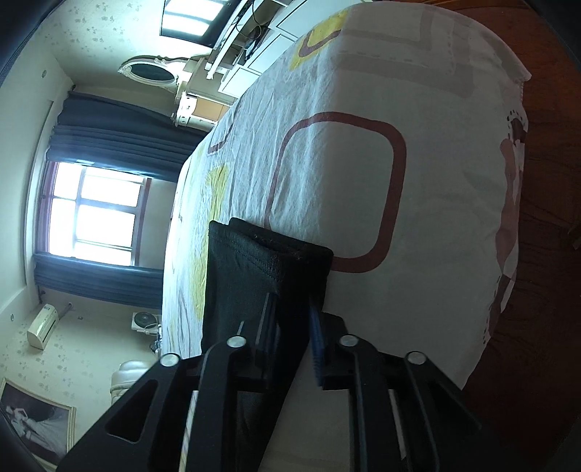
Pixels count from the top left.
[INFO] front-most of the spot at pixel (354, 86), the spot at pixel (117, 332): the spot at pixel (354, 86)
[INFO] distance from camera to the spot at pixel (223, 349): 7.2 cm
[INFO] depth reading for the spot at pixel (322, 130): 13.2 cm
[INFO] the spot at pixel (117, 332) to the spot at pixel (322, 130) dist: 330.5 cm
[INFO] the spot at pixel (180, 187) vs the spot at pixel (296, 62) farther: the spot at pixel (180, 187)
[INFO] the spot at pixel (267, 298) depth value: 11.0 cm
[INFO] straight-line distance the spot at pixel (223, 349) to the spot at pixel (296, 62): 26.5 cm
